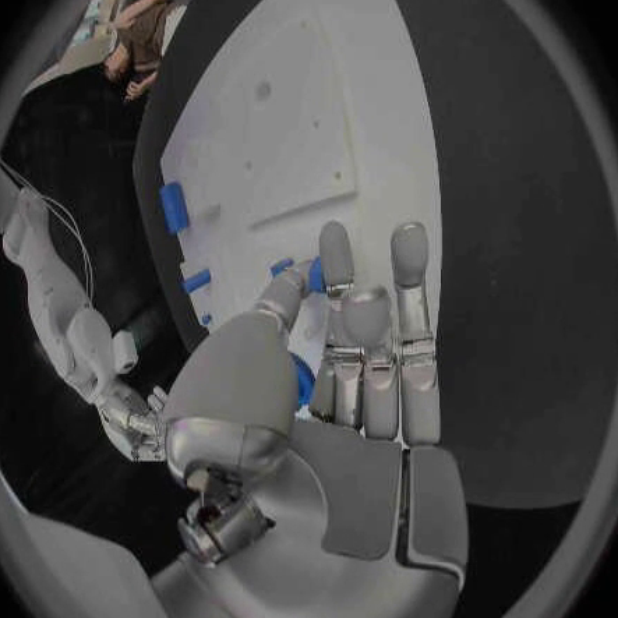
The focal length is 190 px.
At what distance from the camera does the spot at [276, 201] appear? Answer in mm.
Around 140 mm.
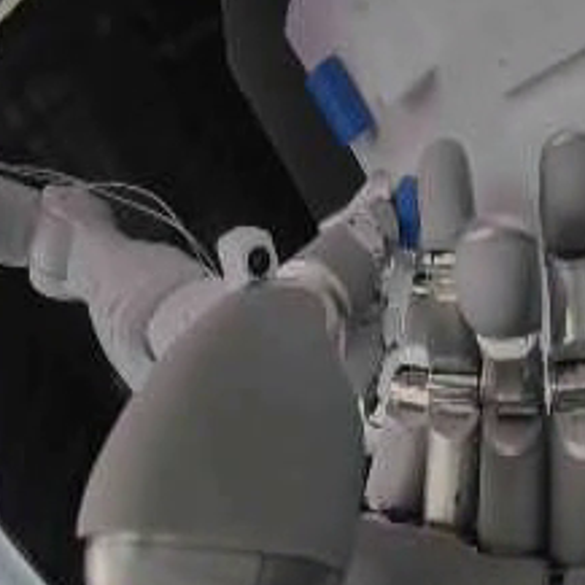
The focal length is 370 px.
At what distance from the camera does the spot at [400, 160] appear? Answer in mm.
Around 277 mm.
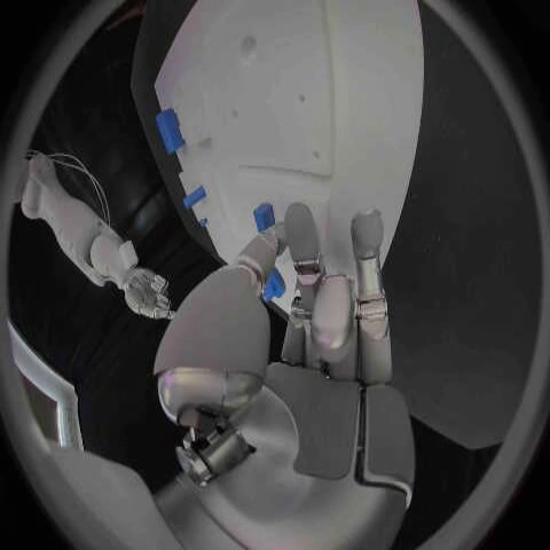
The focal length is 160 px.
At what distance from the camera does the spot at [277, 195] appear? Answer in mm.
Around 141 mm.
